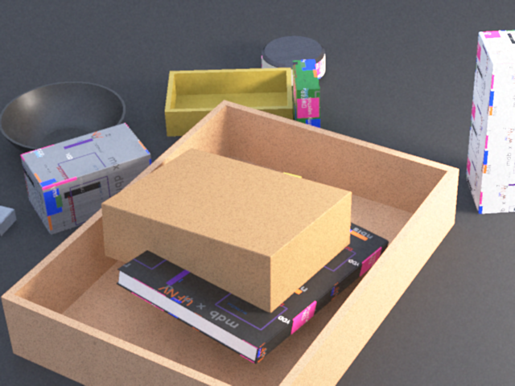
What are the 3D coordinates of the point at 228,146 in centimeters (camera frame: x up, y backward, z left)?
(5.6, -141.2, 3.5)

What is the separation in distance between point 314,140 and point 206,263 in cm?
27.9

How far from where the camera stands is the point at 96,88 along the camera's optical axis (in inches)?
58.33

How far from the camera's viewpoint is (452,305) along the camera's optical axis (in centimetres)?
119.3

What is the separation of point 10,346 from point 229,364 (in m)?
0.22

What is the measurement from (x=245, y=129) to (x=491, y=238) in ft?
1.03

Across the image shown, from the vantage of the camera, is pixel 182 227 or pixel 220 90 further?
pixel 220 90

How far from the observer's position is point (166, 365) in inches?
40.67

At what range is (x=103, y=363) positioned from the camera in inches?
42.65

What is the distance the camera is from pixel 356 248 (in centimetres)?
120.4

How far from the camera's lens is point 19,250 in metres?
1.29

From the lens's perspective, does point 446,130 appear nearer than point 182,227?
No

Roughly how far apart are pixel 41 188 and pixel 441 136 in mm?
498

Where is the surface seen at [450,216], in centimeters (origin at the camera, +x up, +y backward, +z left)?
(-2.6, -128.0, -21.2)

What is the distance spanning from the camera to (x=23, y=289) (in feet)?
3.70

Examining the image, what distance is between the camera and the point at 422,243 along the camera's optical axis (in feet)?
4.00

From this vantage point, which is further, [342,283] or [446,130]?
[446,130]
